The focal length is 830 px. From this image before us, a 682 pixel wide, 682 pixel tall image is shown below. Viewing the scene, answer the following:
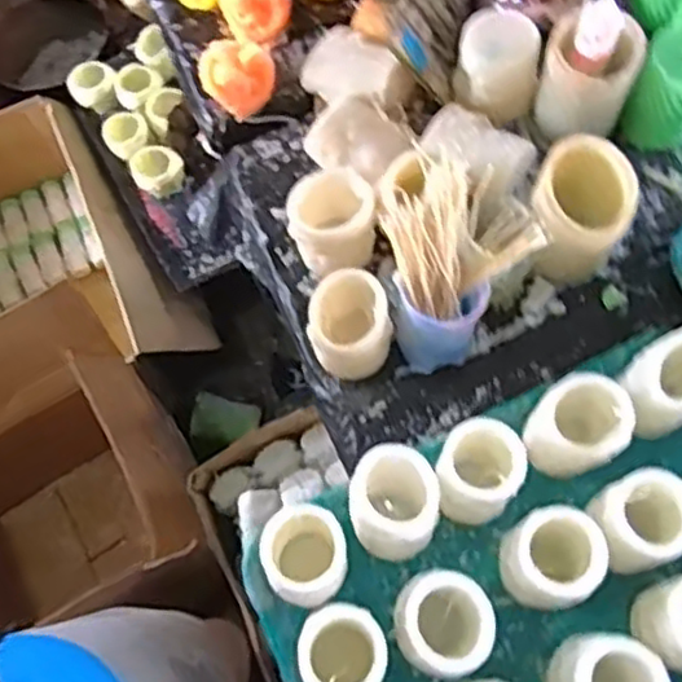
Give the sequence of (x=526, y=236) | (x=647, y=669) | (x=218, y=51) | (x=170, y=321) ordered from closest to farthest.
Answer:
(x=647, y=669)
(x=526, y=236)
(x=218, y=51)
(x=170, y=321)

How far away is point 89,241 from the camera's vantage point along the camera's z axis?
1.50 meters

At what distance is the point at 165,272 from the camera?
1.31 metres

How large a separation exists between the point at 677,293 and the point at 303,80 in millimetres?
407

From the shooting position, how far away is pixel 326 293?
0.68 meters

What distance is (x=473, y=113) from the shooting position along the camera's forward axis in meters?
0.77

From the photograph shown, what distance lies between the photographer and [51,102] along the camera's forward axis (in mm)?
1366

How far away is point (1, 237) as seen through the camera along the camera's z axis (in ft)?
4.91

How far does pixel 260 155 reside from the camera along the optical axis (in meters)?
0.82

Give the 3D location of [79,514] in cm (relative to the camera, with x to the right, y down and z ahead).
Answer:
(-43.4, 28.7, 138.8)

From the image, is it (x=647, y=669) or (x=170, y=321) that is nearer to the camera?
(x=647, y=669)

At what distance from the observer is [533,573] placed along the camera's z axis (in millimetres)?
577

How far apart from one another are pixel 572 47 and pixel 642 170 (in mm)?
152

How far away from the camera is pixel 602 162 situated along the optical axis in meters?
0.69

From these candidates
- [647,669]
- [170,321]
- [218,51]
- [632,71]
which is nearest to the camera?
[647,669]

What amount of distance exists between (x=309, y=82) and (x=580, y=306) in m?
0.34

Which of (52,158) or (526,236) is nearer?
(526,236)

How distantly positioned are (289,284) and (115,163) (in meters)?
0.70

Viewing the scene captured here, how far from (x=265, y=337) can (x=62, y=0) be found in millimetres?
741

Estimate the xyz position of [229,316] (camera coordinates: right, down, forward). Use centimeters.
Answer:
(-19.0, -4.3, 142.0)

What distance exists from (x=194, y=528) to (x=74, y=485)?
0.50 m

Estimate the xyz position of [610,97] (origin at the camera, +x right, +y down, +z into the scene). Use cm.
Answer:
(23.9, -21.7, 72.8)
